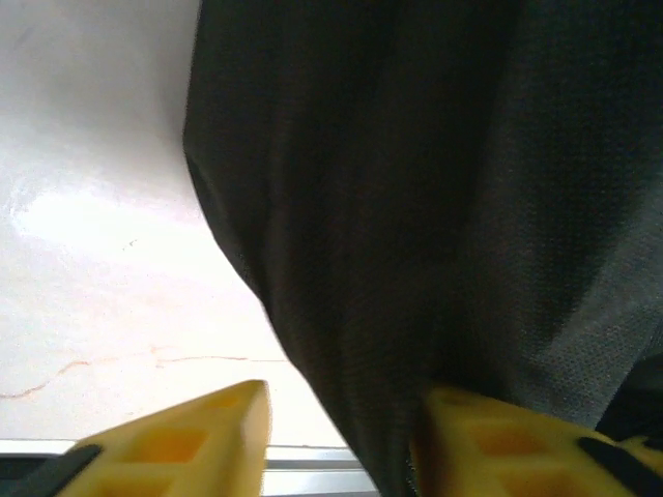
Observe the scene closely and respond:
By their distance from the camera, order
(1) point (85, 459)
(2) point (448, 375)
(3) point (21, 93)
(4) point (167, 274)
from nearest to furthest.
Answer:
(1) point (85, 459)
(2) point (448, 375)
(3) point (21, 93)
(4) point (167, 274)

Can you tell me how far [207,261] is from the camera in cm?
16.1

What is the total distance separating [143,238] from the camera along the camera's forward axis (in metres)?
0.15

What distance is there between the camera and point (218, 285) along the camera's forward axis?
16.7 cm

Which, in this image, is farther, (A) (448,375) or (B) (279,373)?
(B) (279,373)

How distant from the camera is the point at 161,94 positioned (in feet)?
0.42

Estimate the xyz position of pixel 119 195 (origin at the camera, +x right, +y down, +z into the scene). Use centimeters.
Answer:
(-7.2, -1.8, 13.7)

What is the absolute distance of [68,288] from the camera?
14.4cm

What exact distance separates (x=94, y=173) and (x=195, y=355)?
87 millimetres

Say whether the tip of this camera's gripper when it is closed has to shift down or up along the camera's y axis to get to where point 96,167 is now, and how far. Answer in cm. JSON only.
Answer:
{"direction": "up", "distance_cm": 6.1}

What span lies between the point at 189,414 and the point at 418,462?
4.7cm

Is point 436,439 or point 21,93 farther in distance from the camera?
point 21,93

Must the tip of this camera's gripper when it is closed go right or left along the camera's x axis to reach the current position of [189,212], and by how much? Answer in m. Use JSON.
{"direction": "left", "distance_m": 0.054}

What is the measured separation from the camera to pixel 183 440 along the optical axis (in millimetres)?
70

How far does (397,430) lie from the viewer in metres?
0.07

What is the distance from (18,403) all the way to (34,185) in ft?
0.29

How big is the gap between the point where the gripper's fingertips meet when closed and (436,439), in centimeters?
2.8

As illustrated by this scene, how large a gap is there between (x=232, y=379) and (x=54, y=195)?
0.11 meters

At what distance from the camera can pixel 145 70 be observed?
124 millimetres

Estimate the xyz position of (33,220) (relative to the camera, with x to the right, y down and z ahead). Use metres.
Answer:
(-0.097, -0.009, 0.131)

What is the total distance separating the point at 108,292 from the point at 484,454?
14.0cm

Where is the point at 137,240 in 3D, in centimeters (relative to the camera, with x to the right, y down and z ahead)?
(-7.0, -0.3, 14.6)

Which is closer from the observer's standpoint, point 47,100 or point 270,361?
point 47,100

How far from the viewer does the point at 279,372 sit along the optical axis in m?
0.20

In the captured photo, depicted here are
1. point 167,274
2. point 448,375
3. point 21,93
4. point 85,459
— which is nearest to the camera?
point 85,459

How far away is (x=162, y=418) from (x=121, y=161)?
9.3 centimetres

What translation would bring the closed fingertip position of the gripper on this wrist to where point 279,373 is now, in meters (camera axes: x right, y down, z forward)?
(-0.028, 0.027, 0.108)
